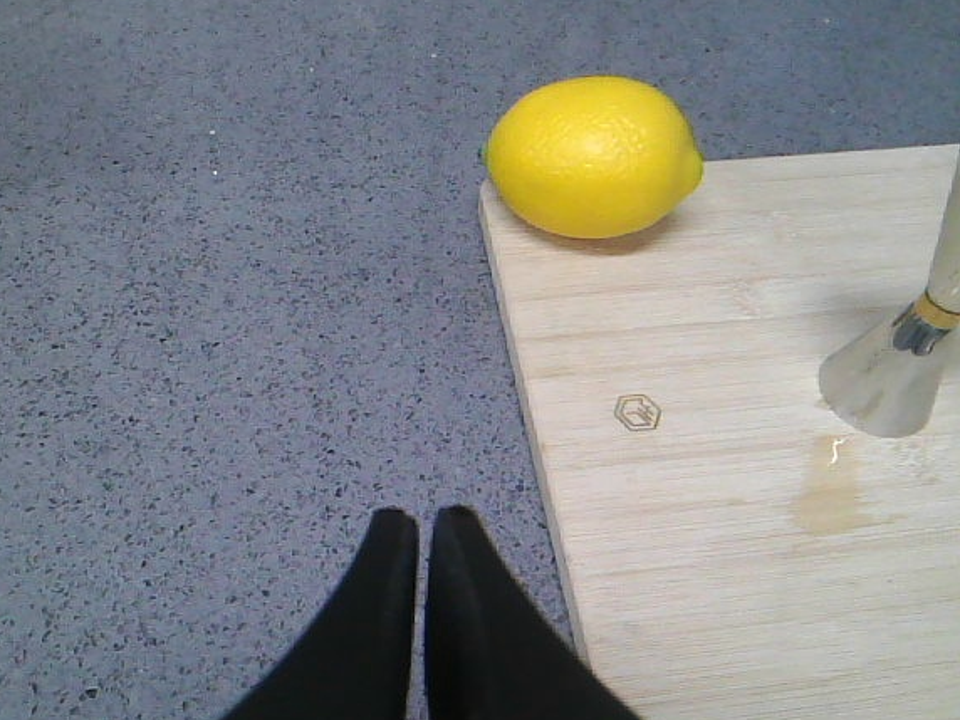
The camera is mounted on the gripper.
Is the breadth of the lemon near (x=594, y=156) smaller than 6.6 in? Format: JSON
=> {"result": true}
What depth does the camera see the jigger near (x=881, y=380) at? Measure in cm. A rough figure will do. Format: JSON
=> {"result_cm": 30}
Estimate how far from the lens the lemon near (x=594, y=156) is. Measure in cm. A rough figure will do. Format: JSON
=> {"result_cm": 32}
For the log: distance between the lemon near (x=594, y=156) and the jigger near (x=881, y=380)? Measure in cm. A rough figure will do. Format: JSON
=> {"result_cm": 13}
